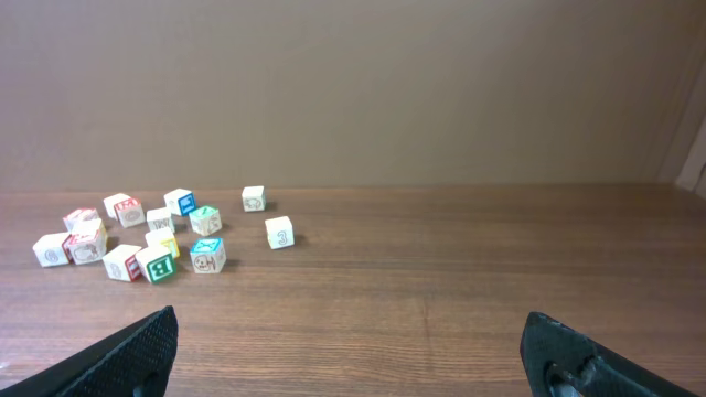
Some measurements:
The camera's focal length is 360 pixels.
Looking at pixel (448, 35) and pixel (24, 147), the one further back is pixel (24, 147).
From the look of it, pixel (127, 190) is 65.5 centimeters from the camera.
The camera sees pixel (20, 126) at a depth of 60.5 centimeters.
Between pixel (24, 147) and pixel (20, 126), the distance is 3.8 centimeters.
The distance from pixel (127, 190) to pixel (361, 27) is 50.6 centimeters.
In this image, the depth of pixel (361, 27) is roughly 53.1 centimeters.
The depth of pixel (539, 199) is 57.5 centimeters.
Between pixel (448, 35) and pixel (20, 173), the distance is 78.0 centimeters.
